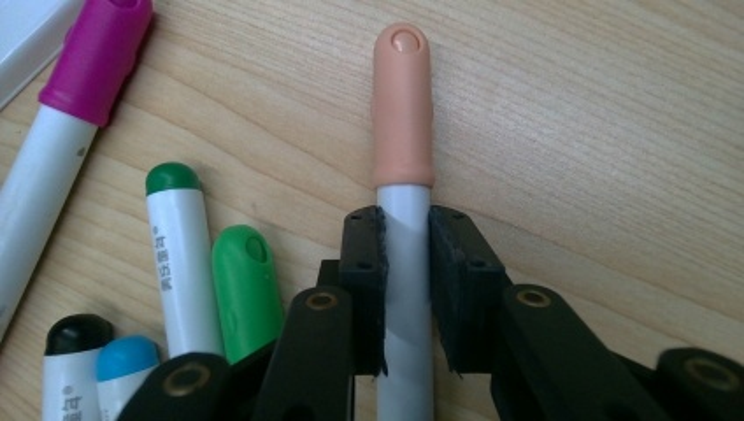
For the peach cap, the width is 1.3 cm.
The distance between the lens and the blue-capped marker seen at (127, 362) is 10.4 cm.
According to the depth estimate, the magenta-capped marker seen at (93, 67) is 11.4 cm from the camera.
